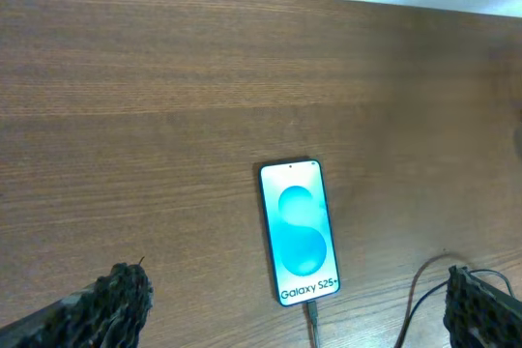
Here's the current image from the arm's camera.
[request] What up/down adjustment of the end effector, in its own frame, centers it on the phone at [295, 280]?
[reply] 0.189 meters down
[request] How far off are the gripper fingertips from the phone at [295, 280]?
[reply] 0.270 meters
